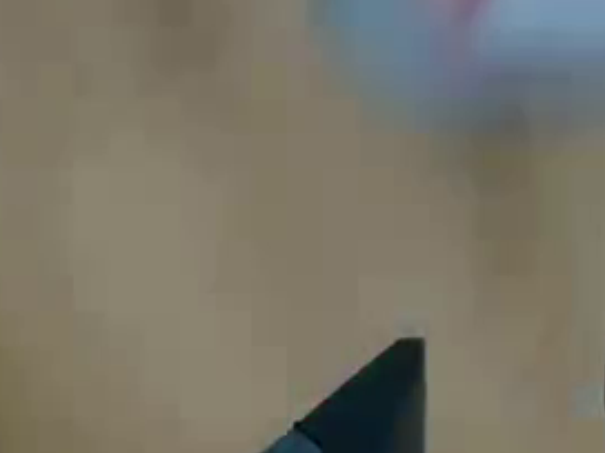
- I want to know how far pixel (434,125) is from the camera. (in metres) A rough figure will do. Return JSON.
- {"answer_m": 0.23}
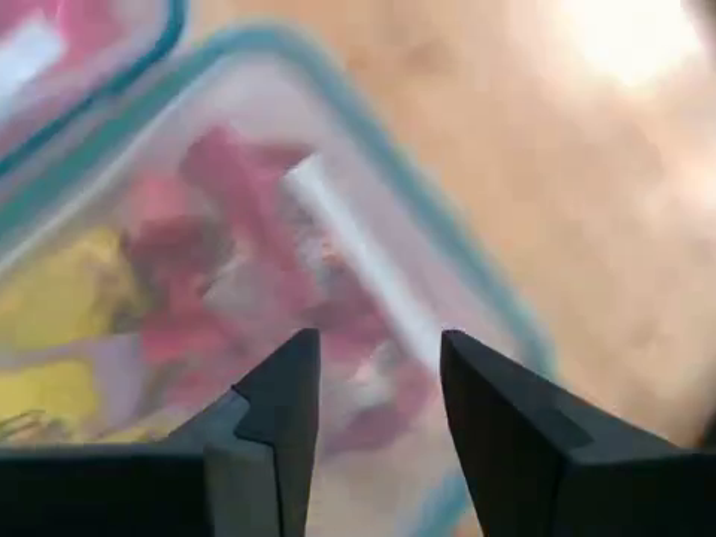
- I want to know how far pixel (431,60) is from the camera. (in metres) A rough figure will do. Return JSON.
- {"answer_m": 0.27}
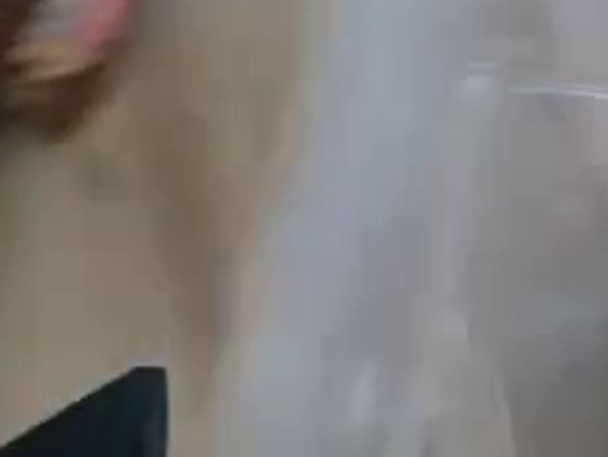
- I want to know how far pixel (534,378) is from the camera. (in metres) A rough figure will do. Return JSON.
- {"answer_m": 0.18}
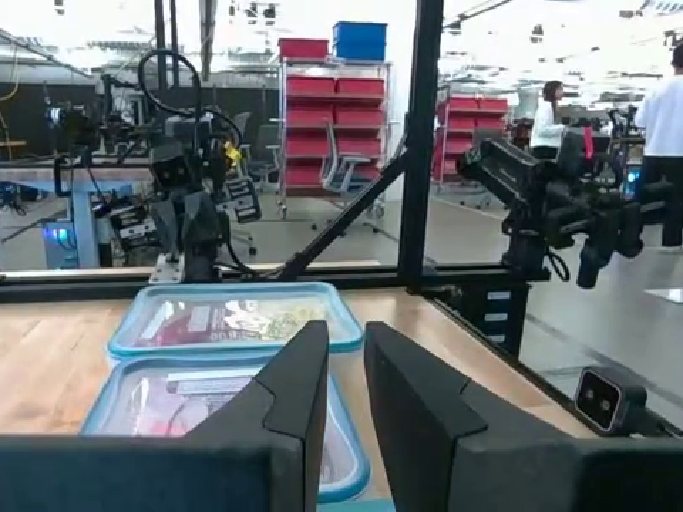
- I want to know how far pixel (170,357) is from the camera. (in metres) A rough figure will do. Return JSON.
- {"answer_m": 0.40}
